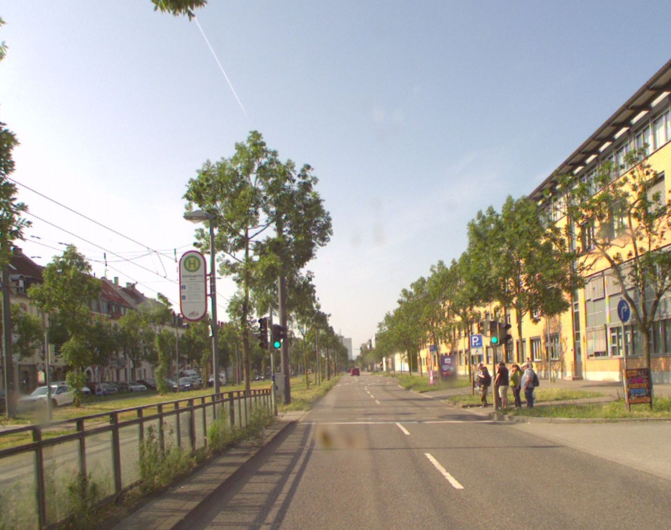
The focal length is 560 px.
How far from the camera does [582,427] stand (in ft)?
42.7

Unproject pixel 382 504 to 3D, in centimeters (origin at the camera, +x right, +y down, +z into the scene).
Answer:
(54, 268, 600)

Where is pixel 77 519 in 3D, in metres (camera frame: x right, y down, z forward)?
(-2.18, 2.11, 4.42)

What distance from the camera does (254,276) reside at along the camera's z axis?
16306 mm

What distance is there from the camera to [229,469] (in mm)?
7767

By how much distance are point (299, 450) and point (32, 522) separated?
22.6 ft

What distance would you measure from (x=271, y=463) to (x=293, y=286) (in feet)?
63.6

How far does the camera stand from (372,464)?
28.2ft

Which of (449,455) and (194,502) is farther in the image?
(449,455)

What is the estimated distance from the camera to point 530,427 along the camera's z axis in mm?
13868

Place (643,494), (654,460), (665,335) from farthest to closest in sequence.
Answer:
(665,335) → (654,460) → (643,494)

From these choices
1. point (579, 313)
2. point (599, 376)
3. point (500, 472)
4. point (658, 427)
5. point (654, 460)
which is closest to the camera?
point (500, 472)

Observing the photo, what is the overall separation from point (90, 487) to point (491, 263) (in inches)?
1002

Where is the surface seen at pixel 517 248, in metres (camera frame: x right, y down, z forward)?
(5.37, -0.43, 16.76)

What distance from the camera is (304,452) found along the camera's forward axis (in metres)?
10.3

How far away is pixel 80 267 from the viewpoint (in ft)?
94.5

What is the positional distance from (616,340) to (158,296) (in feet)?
103

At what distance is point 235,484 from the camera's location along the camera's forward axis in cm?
738

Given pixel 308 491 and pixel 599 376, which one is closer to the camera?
pixel 308 491

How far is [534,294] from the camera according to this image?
28559 millimetres

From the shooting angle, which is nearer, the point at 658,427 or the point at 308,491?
the point at 308,491

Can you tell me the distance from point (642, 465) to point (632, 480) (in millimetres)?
1258

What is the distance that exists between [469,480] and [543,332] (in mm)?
38761
